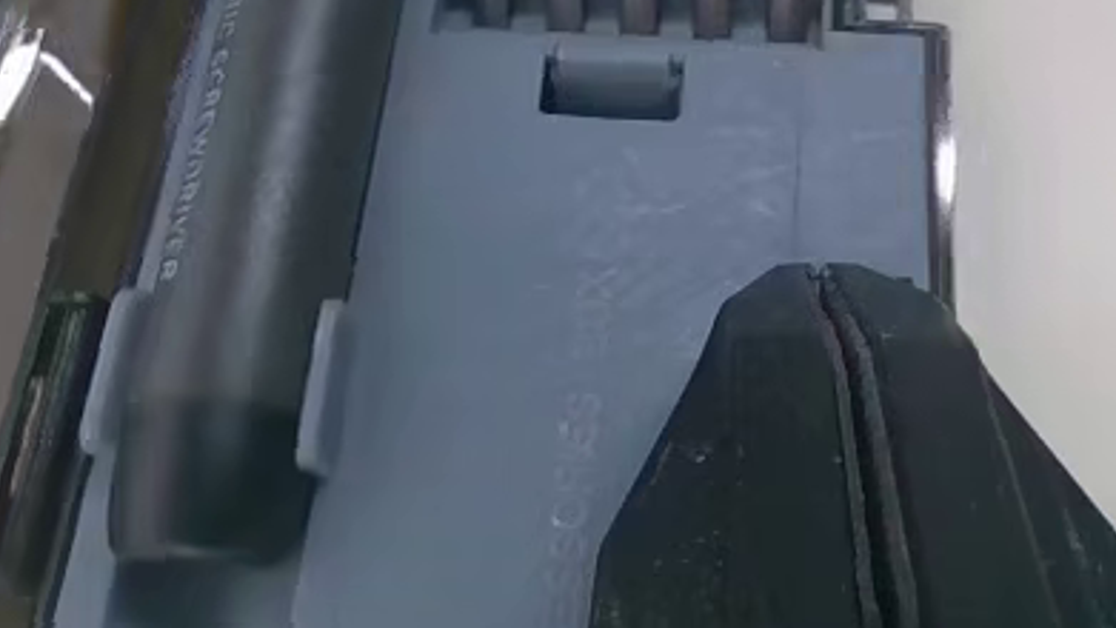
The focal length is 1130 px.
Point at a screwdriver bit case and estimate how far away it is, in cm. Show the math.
Location: (652, 98)
Edges: (180, 88), (947, 292)
Size in the image = √((947 − 180)² + (292 − 88)²) = 794 px
True size ≈ 7.4 cm
Distance = focal length × true size / size in the image = 1130 × 7.4 / 794 = 10.5 cm
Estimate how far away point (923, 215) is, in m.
0.110
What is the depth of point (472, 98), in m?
0.111
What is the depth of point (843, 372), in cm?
7.3
